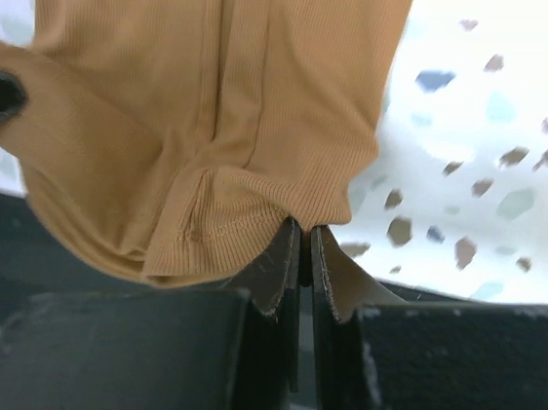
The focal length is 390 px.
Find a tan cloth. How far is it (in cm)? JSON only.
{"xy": [203, 79], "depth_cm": 19.7}
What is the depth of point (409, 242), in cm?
22.9
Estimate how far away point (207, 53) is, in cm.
19.2
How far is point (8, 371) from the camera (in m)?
0.030
